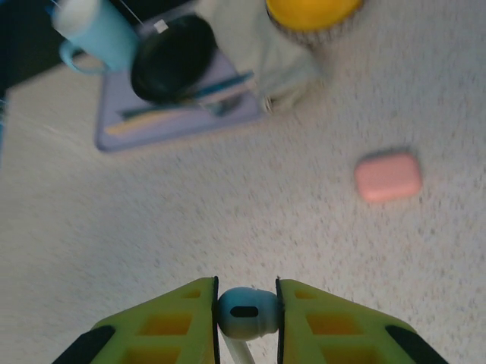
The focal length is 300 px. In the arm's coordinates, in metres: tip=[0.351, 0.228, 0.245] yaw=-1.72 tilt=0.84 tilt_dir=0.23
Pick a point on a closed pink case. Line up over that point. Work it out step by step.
Closed pink case: pixel (388, 176)
Going straight down, the gripper lands at: (248, 295)
Error right in the image ≈ 0.060 m
Error up in the image ≈ 0.098 m
Image right, in the arm's axes = (cos(yaw), sin(yaw)) = (cos(-1.72), sin(-1.72)) = (-0.149, -0.989)
Image up, in the arm's axes = (-sin(yaw), cos(yaw)) = (0.989, -0.149)
Move = error right × image right + error up × image up = 0.060 × (-0.149, -0.989) + 0.098 × (0.989, -0.149) = (0.088, -0.074) m
New position = tip + move = (0.351, 0.228) + (0.088, -0.074) = (0.439, 0.154) m
Distance to move = √(0.088² + (-0.074)²) = 0.115 m
Lined up already (within 0.02 m)? 0.115 ≥ 0.02, so no
